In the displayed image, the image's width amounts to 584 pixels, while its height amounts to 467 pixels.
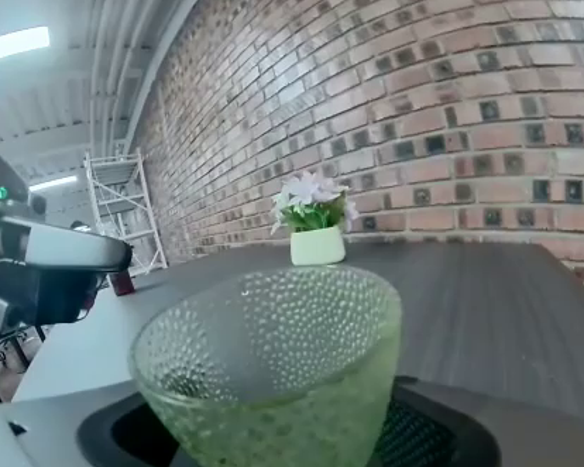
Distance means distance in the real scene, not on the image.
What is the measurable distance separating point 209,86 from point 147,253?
2738mm

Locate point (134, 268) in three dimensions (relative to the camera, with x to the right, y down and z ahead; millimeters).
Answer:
(-1975, 380, 2251)

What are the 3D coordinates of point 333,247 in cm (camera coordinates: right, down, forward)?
(9.1, 3.0, 46.5)

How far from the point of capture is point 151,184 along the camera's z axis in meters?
2.08

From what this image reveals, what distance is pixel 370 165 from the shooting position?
59.5 cm

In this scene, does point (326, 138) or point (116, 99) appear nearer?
point (326, 138)

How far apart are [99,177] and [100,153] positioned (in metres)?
1.27

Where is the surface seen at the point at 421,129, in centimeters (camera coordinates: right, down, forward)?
(32.1, -27.0, 48.4)

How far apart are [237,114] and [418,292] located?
1.00m

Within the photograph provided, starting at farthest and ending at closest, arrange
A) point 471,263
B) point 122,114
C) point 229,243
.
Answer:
point 122,114
point 229,243
point 471,263

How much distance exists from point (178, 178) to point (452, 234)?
1692mm

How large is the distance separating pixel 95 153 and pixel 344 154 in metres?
4.03

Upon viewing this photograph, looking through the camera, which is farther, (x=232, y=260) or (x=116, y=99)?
(x=116, y=99)

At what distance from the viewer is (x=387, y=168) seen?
56.4 cm

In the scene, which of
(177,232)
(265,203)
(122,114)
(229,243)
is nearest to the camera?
(265,203)

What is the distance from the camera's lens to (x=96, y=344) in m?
0.23

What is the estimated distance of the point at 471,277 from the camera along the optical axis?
0.26 m

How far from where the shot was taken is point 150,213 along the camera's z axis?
2.18 metres

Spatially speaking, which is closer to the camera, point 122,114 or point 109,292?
point 109,292

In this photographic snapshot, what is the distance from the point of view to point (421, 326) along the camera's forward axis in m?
0.18

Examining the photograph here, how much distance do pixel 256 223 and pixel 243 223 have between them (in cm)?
9.9

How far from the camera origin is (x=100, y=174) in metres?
1.98

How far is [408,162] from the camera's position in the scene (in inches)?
20.63
